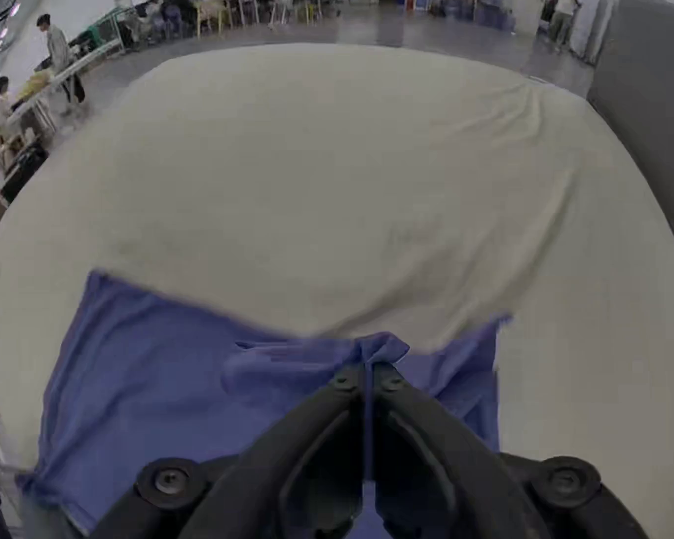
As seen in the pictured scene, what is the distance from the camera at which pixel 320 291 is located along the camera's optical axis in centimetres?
32.5

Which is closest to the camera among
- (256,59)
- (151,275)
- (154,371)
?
(154,371)

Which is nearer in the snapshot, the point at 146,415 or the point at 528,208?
the point at 146,415

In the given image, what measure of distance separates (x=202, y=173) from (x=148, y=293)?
243 mm

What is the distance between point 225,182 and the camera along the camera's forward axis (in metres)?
0.440

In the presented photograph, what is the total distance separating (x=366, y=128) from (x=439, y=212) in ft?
0.809

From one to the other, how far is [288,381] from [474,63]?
1.104 metres

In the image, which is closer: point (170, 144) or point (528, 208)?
point (528, 208)

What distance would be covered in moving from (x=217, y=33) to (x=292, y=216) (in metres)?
5.378

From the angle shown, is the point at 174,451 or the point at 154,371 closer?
the point at 174,451

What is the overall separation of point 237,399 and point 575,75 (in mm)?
4909

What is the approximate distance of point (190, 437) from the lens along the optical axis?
0.227m

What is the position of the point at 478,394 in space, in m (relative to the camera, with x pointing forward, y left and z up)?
(0.245, -0.141, -0.132)

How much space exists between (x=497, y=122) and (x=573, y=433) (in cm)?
61.8

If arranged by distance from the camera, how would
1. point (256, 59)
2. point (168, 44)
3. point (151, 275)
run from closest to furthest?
1. point (151, 275)
2. point (256, 59)
3. point (168, 44)

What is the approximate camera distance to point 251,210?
1.314 feet

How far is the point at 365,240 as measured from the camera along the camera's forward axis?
1.174 ft

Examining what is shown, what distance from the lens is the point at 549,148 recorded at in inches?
17.78

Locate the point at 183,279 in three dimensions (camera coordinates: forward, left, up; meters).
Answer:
(0.345, 0.207, -0.017)

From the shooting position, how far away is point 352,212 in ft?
1.262

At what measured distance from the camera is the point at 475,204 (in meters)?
0.378

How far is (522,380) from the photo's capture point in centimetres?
24.6

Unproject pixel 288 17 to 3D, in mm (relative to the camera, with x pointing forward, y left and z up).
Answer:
(3280, 927, 4057)
